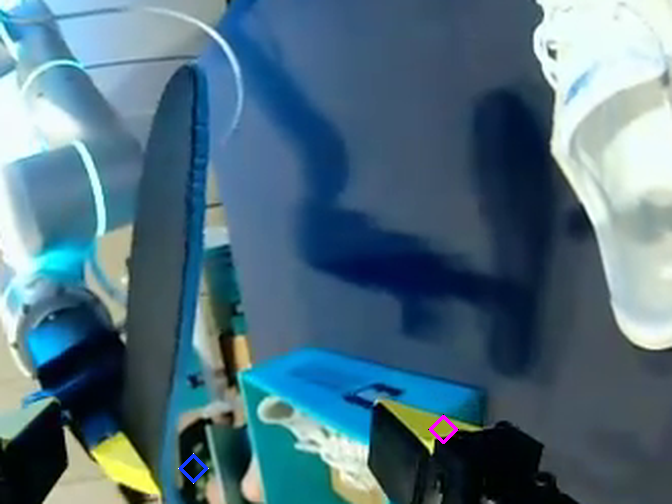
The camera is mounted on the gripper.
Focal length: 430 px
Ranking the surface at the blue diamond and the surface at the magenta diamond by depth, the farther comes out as the surface at the blue diamond.
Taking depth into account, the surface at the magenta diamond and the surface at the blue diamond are 74.8 inches apart.
